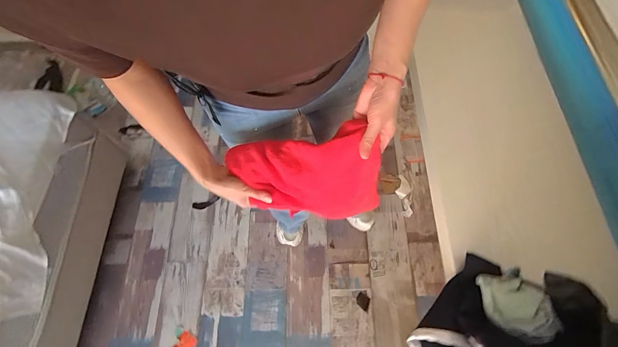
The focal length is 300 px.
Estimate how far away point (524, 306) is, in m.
0.450
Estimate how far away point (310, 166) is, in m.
0.493
